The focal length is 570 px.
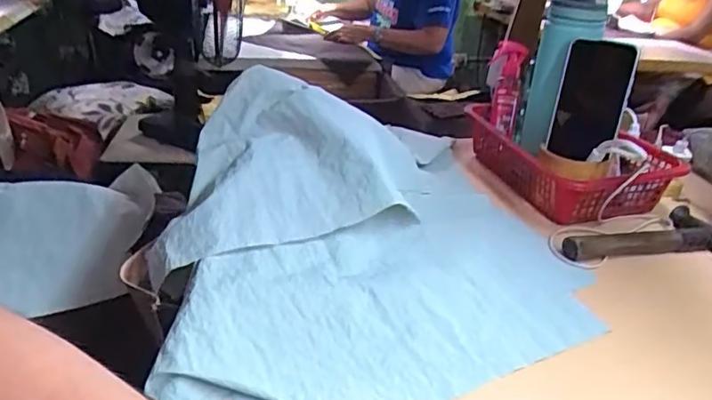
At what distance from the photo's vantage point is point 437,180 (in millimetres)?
737

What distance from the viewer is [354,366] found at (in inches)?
17.80

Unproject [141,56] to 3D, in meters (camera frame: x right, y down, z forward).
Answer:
(-0.741, -0.496, 1.973)

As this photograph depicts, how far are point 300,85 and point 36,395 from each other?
1.561ft

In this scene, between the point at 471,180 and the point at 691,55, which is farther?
the point at 691,55

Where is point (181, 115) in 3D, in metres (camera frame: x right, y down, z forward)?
(-0.449, -0.218, 1.466)

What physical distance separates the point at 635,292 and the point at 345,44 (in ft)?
3.76

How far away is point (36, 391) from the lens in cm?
26.0

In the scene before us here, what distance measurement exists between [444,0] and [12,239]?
1.29 metres

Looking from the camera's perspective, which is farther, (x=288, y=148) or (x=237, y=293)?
(x=288, y=148)

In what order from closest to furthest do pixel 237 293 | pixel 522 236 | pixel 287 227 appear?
1. pixel 237 293
2. pixel 287 227
3. pixel 522 236

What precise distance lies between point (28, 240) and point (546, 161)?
648mm

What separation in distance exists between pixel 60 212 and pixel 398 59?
1145 millimetres

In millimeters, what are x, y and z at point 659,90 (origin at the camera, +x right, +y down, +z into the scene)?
(970, -351, 1825)

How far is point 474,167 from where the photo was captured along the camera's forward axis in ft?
2.58

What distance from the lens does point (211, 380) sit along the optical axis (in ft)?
1.37

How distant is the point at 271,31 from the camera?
5.630 feet

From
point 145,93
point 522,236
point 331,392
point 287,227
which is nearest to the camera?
point 331,392

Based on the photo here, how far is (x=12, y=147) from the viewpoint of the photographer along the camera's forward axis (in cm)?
128.5

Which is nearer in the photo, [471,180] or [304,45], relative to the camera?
[471,180]

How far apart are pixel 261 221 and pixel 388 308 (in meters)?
0.15

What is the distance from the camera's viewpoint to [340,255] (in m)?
0.55

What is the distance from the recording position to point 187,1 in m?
1.31
